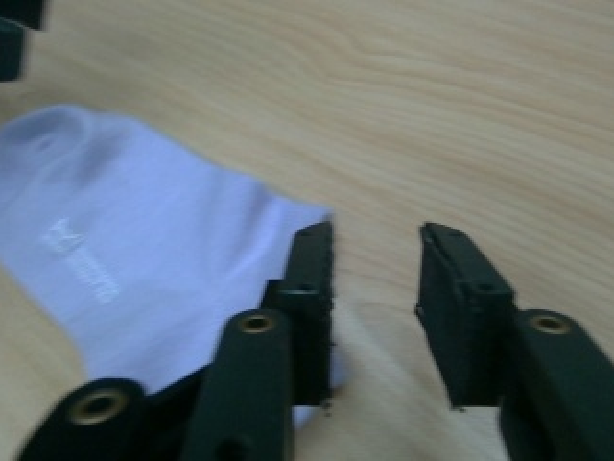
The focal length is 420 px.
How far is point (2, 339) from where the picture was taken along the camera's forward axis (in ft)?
0.519

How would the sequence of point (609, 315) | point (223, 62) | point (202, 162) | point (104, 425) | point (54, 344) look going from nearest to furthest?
point (104, 425), point (609, 315), point (54, 344), point (202, 162), point (223, 62)

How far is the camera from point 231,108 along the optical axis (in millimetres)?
208

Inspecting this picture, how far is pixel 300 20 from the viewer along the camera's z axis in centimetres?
24.1

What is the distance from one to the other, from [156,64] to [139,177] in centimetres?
9.1

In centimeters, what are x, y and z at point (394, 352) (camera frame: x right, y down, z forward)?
(2.8, 3.9, 13.0)

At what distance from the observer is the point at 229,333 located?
0.225 feet

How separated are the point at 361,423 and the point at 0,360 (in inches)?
5.00

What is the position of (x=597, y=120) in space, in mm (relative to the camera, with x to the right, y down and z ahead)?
(124, -47, 167)

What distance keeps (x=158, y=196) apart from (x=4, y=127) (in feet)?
0.274

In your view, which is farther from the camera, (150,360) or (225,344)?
(150,360)

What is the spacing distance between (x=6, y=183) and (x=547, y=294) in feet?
0.723

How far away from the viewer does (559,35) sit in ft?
0.656

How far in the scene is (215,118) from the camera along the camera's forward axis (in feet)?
0.673

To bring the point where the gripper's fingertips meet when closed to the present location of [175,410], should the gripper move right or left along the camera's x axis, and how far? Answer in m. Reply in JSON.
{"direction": "left", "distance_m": 0.038}

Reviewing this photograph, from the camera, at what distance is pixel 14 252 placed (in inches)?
6.88

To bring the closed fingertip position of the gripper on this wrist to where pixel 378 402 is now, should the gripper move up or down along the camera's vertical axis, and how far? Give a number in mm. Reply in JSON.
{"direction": "down", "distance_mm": 45}

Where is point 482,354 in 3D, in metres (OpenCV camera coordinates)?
(0.031, 0.022, 0.072)

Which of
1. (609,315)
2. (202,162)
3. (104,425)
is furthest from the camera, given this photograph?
(202,162)

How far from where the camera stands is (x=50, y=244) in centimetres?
17.2

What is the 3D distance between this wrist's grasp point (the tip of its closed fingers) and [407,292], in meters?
0.036

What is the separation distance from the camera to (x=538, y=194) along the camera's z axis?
15.2cm

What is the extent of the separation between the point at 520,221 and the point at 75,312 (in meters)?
0.164

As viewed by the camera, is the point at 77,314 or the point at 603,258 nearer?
the point at 603,258

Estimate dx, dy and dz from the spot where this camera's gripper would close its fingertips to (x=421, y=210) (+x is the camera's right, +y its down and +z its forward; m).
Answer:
(0.026, -0.014, 0.046)

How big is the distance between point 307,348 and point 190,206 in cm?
10.9
